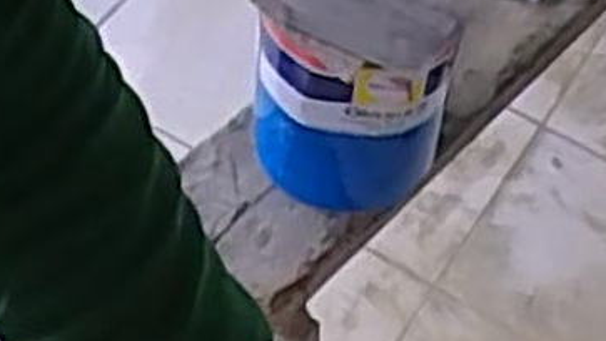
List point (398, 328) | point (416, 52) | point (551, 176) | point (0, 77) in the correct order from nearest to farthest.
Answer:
1. point (0, 77)
2. point (416, 52)
3. point (398, 328)
4. point (551, 176)

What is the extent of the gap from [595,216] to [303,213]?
0.729 meters

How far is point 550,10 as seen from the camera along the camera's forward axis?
1.279m

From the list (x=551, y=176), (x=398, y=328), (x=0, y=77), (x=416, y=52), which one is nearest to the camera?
(x=0, y=77)

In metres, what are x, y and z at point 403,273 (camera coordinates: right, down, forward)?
(0.132, 0.135, 1.650)

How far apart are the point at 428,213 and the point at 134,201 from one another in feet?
4.287

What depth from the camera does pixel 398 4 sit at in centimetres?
96.1

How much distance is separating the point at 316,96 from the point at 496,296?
0.729 metres

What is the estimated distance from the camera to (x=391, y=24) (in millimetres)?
950

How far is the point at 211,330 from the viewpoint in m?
0.423

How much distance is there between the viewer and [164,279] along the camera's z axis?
0.425 meters

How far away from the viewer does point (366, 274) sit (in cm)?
163.6

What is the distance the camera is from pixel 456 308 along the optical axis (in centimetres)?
162.0

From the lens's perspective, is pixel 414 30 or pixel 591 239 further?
pixel 591 239

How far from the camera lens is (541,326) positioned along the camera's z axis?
1.612 metres

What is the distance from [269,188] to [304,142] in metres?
0.051

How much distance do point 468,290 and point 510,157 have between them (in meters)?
0.232

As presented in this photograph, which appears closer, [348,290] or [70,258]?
[70,258]

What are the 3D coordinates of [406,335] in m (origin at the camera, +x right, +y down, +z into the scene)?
(0.131, 0.208, 1.585)

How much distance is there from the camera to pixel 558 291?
1.643 metres

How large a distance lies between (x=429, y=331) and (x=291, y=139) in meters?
0.550

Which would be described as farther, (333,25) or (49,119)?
(333,25)

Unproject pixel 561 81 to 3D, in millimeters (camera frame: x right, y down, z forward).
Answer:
(384, -133, 1853)
